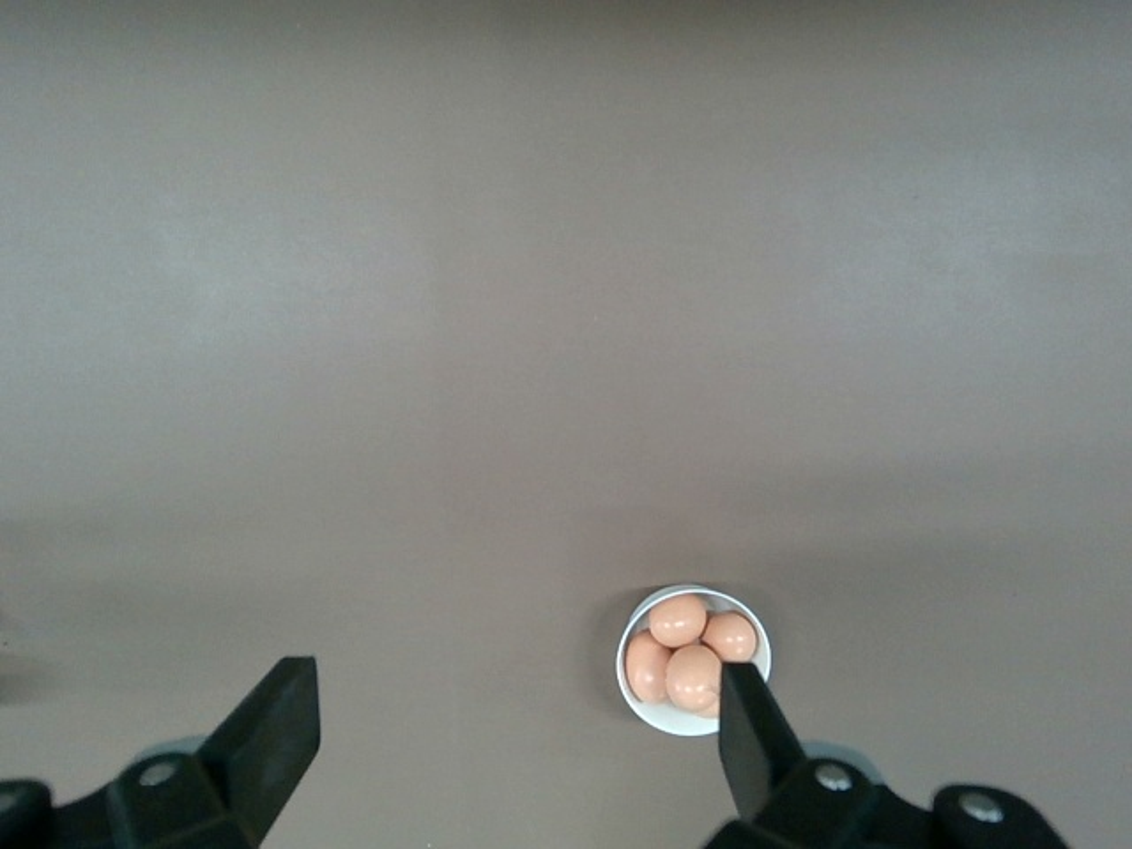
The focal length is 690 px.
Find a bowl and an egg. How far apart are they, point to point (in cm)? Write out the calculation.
Bowl: pixel (665, 717), depth ≈ 52.5 cm
Egg: pixel (678, 619), depth ≈ 51.3 cm
Gap across the image ≈ 7.9 cm
Depth gap = 52.5 - 51.3 = 1.2 cm
Distance = sqrt(gap across the image^2 + depth gap^2) = sqrt(7.9^2 + 1.2^2) = 8.0 cm
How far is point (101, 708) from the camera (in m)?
0.564
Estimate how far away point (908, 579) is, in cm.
56.2
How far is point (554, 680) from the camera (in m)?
0.567
